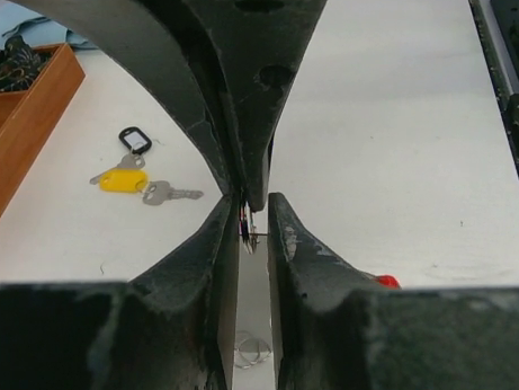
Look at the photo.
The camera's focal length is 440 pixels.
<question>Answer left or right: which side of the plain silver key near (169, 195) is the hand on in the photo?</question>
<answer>right</answer>
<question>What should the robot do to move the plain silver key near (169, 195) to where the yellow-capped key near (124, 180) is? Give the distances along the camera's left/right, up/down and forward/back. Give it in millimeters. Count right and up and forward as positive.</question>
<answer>-44, +11, +19</answer>
